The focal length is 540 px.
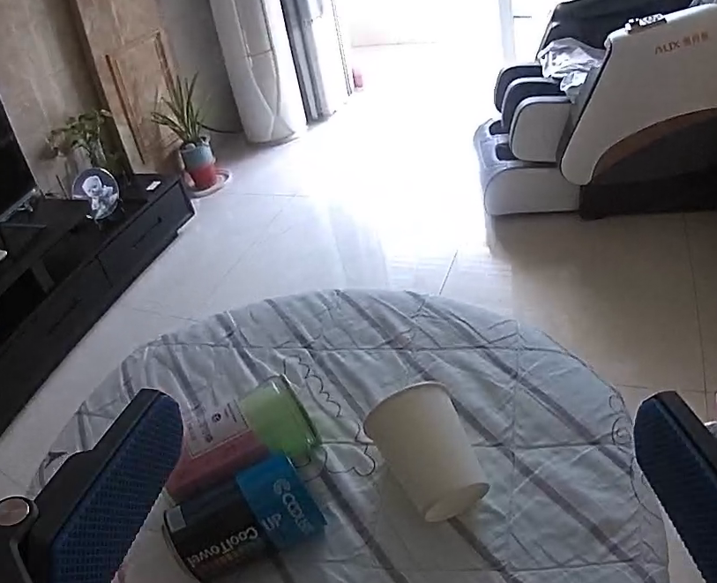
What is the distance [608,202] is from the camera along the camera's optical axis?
1.697 meters

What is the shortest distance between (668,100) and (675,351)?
76.1 centimetres

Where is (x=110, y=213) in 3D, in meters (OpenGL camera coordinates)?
(-0.945, 0.279, -1.902)

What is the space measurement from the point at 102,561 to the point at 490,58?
3374 millimetres

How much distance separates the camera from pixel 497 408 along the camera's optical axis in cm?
43.6

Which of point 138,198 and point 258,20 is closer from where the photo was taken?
point 138,198

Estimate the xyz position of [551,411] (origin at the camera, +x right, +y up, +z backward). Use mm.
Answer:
(156, -101, -421)

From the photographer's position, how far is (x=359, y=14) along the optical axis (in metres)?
3.354

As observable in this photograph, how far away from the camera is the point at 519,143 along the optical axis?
5.522ft

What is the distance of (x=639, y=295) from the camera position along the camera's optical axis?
1.439 metres

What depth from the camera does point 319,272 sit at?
1.816 metres

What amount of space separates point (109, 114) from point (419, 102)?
5.347 feet

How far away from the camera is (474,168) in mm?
2174

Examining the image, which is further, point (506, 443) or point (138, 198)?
point (138, 198)

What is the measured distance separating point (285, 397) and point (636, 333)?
4.007 ft

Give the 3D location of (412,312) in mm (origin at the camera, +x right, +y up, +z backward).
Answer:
(54, -22, -547)

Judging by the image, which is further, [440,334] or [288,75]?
[288,75]

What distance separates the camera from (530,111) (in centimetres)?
160.0

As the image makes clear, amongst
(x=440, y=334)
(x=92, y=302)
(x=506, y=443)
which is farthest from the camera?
(x=92, y=302)

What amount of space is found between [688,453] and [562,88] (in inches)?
70.13

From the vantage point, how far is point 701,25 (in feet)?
3.993

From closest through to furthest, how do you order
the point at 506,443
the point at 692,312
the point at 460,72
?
1. the point at 506,443
2. the point at 692,312
3. the point at 460,72

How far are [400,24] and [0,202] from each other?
275.5cm
